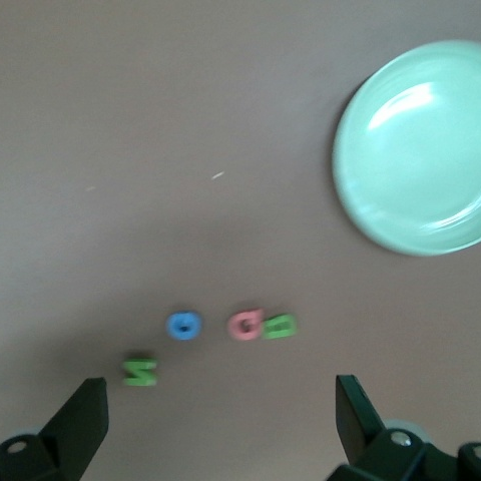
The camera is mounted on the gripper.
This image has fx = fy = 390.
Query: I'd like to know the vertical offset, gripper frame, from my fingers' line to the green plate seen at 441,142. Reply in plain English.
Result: The green plate seen at 441,142 is 13.3 centimetres up.
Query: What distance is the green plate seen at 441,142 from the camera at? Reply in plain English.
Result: The green plate seen at 441,142 sits about 39.1 centimetres away.
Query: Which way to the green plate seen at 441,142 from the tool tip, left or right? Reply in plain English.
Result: I'm going with right.
